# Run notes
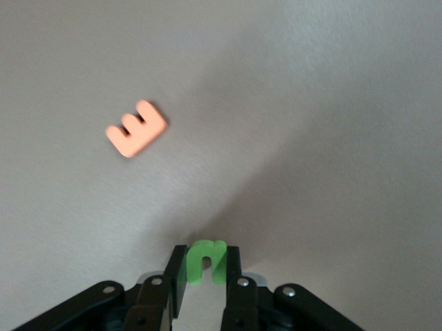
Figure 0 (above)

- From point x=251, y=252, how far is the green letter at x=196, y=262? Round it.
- The green letter at x=196, y=262 lies at a distance from point x=251, y=252 of about 0.03 metres.
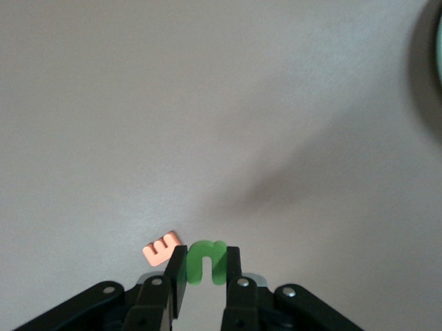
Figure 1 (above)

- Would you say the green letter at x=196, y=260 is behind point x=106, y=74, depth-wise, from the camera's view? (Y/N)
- N
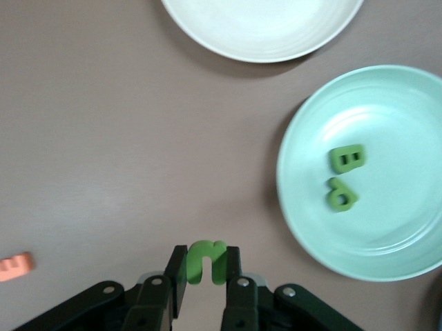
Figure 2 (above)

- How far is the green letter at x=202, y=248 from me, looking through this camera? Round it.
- From where the picture was taken, the green letter at x=202, y=248 is about 0.15 metres away.
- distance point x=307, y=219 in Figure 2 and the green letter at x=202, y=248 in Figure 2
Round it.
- Measured point to point, point x=307, y=219 in Figure 2 and the green letter at x=202, y=248 in Figure 2 are 0.14 metres apart.
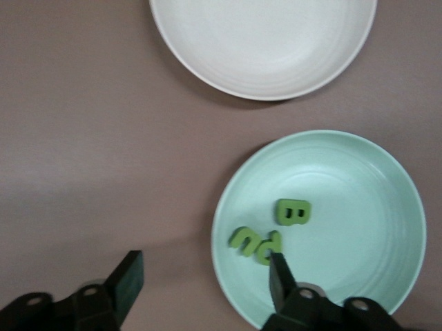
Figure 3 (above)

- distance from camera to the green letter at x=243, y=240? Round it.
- The depth of the green letter at x=243, y=240 is 0.25 metres.
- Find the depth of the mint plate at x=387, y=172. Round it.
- From the lens, the mint plate at x=387, y=172 is about 0.25 metres away.
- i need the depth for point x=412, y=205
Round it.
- Point x=412, y=205 is at a depth of 0.25 metres.
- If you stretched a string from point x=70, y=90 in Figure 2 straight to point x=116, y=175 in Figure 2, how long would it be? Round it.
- The 3D distance between point x=70, y=90 in Figure 2 and point x=116, y=175 in Figure 2 comes to 0.09 metres.
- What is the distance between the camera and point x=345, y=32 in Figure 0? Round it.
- The depth at point x=345, y=32 in Figure 0 is 0.15 metres.
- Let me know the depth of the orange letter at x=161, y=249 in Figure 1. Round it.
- The orange letter at x=161, y=249 in Figure 1 appears at a camera distance of 0.24 metres.
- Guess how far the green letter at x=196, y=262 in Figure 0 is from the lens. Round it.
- Along the camera's viewing axis, the green letter at x=196, y=262 in Figure 0 is 0.16 metres out.
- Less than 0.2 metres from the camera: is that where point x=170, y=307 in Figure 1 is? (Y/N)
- Y
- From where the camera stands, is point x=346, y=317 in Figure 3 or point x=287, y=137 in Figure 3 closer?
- In the depth comparison of point x=346, y=317 in Figure 3 and point x=287, y=137 in Figure 3, the closer one is point x=346, y=317 in Figure 3.
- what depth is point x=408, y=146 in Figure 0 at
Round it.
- Point x=408, y=146 in Figure 0 sits 0.16 metres from the camera.
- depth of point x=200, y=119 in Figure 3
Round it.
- In camera coordinates, point x=200, y=119 in Figure 3 has a depth of 0.25 metres.
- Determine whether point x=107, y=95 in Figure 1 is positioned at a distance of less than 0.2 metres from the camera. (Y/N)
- N
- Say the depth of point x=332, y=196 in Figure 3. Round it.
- Point x=332, y=196 in Figure 3 appears at a camera distance of 0.26 metres.
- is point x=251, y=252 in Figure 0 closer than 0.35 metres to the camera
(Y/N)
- Y
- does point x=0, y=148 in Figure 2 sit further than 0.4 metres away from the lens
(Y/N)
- N
